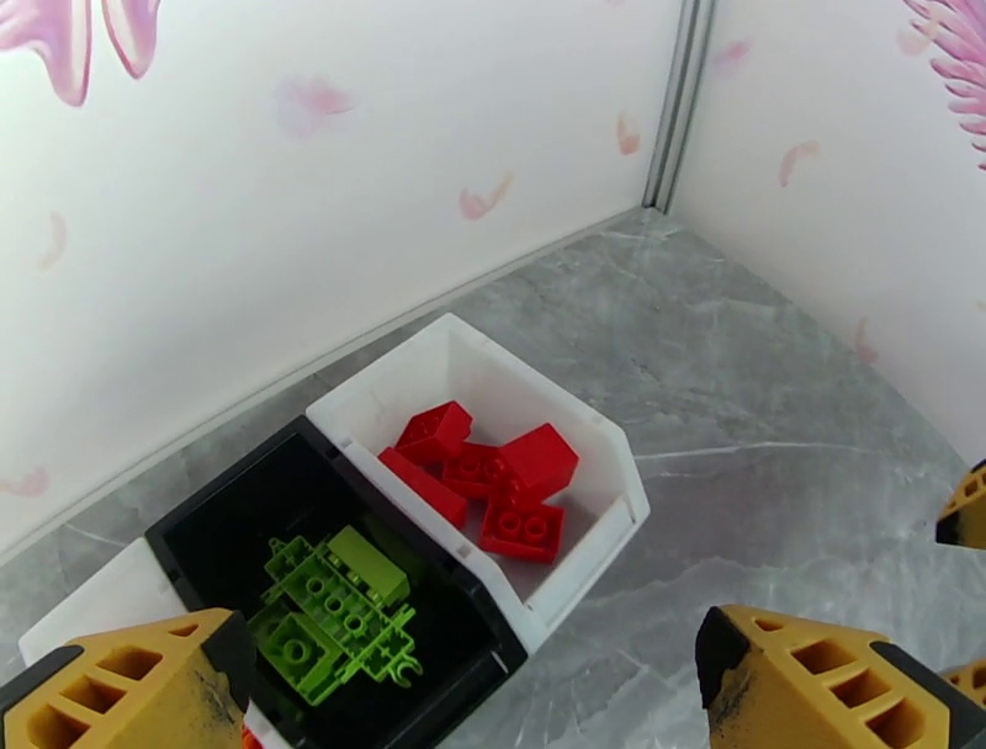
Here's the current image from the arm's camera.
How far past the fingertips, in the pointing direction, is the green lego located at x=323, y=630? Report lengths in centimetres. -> 10.7 centimetres along the approach axis.
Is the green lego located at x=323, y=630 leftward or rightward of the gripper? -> Should be left.
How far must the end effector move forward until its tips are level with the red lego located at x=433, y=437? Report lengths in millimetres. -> Around 211 millimetres to go.
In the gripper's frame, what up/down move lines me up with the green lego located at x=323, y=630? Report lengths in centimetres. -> Shift 15.0 centimetres down.
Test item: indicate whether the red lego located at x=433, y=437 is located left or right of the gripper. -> Hmm, left.
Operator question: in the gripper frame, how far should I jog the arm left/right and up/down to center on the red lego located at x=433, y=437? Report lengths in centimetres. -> The gripper should go 2.9 centimetres left and 8.7 centimetres down.
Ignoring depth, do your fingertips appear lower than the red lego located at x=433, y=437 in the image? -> Yes.
